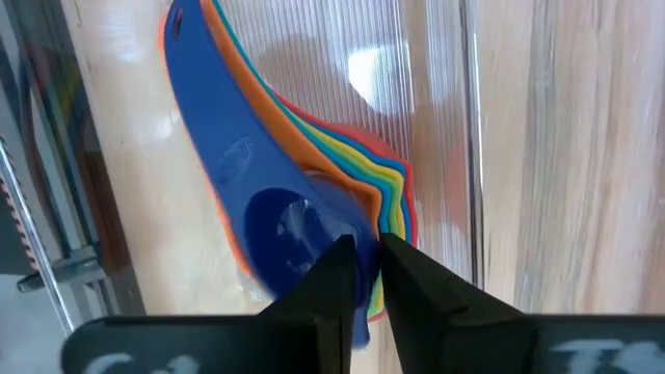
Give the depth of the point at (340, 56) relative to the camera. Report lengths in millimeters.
approx. 177 mm

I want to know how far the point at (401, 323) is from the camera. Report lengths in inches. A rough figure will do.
approx. 3 in

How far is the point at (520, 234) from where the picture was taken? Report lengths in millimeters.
approx. 178 mm

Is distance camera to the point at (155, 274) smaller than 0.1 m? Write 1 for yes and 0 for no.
0

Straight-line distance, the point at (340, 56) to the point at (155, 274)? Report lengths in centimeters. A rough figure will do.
approx. 21 cm

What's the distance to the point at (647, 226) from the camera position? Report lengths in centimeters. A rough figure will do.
approx. 16 cm

